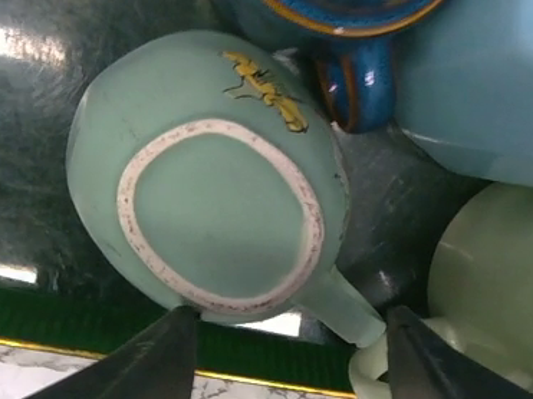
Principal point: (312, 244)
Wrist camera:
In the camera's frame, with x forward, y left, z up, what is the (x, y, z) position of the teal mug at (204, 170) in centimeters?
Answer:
12.3, 2.4, 1.6
